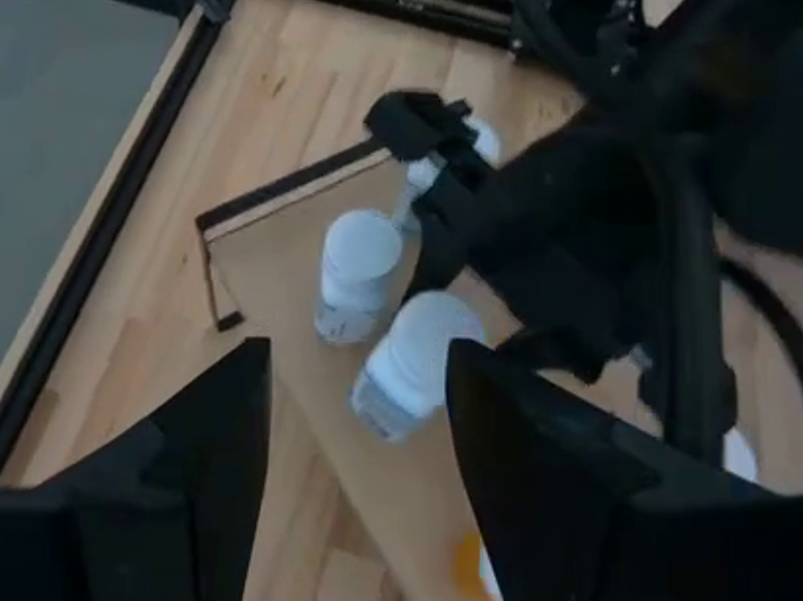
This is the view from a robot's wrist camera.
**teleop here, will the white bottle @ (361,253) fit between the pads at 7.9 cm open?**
yes

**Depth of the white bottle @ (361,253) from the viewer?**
~31.4 cm

